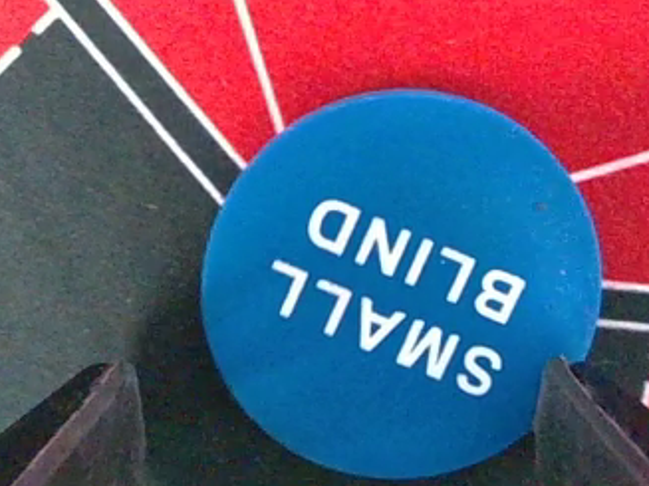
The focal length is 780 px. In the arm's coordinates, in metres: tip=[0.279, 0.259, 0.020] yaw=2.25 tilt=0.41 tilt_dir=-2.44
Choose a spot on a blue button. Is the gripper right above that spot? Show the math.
Blue button: pixel (401, 270)
Going straight down, the gripper lands at: (338, 410)
Gap right in the image ≈ 0.008 m
Gap up in the image ≈ 0.018 m
Image right, in the arm's axes = (cos(yaw), sin(yaw)) = (cos(2.25), sin(2.25)) = (-0.628, 0.778)
Image up, in the arm's axes = (-sin(yaw), cos(yaw)) = (-0.778, -0.628)
Move = gap right × image right + gap up × image up = 0.008 × (-0.628, 0.778) + 0.018 × (-0.778, -0.628) = (-0.019, -0.005) m
Target = tip + move = (0.279, 0.259) + (-0.019, -0.005) = (0.260, 0.254) m
Distance to move = √((-0.019)² + (-0.005)²) = 0.01965 m
Lined up (within 0.02 m)? 0.01965 < 0.02, so yes
